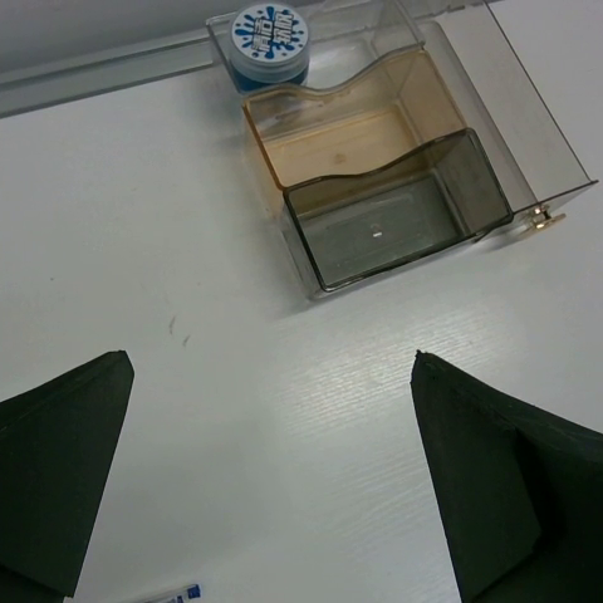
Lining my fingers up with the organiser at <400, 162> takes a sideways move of 9.6 cm to the right.
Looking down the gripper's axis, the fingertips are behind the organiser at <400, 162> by 24.7 cm.
